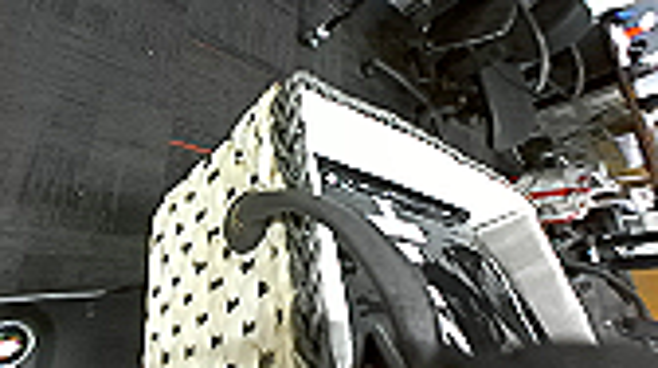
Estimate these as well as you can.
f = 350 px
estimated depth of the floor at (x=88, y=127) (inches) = 30.2
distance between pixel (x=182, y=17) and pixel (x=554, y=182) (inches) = 85.8
